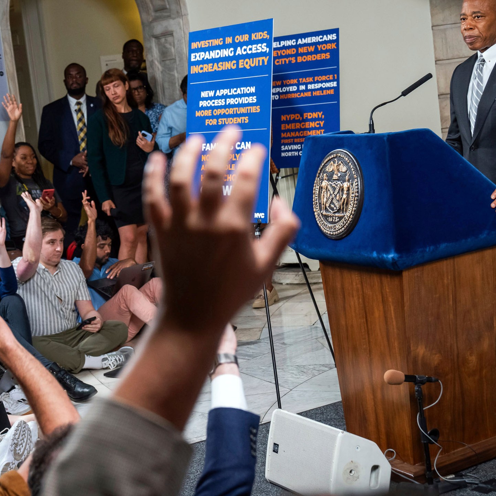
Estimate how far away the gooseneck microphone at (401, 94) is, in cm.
288.7
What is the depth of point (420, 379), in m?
2.092
